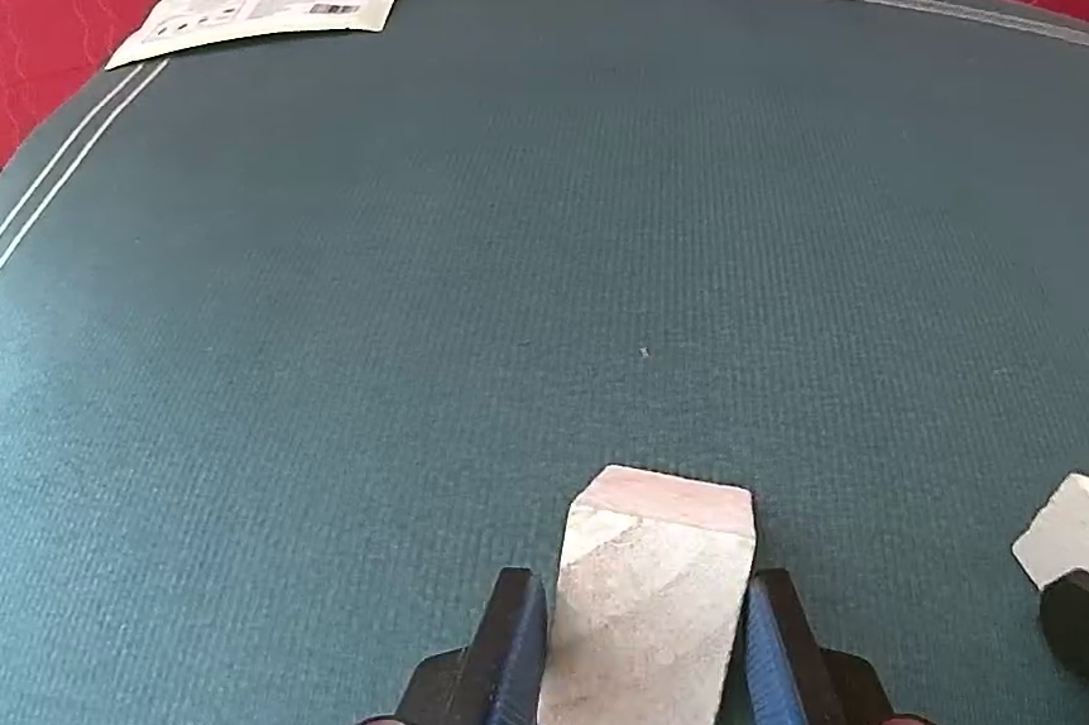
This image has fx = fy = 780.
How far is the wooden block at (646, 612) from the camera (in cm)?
12.0
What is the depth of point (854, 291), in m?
0.203
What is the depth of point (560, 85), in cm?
26.6
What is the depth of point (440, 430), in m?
0.163
